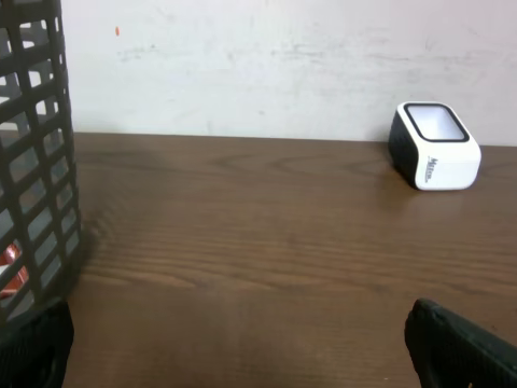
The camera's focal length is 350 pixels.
[request] Ignore everything else; how wide is the scanner seen at (x=435, y=151), in centimetres? Roughly is fine.
[reply] About 12 centimetres
